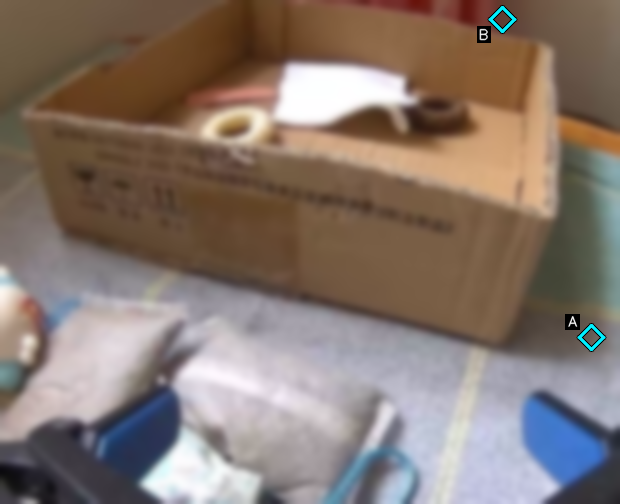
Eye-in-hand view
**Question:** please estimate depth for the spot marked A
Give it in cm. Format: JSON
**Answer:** {"value_cm": 23.3}

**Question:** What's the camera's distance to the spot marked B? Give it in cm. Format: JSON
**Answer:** {"value_cm": 105.2}

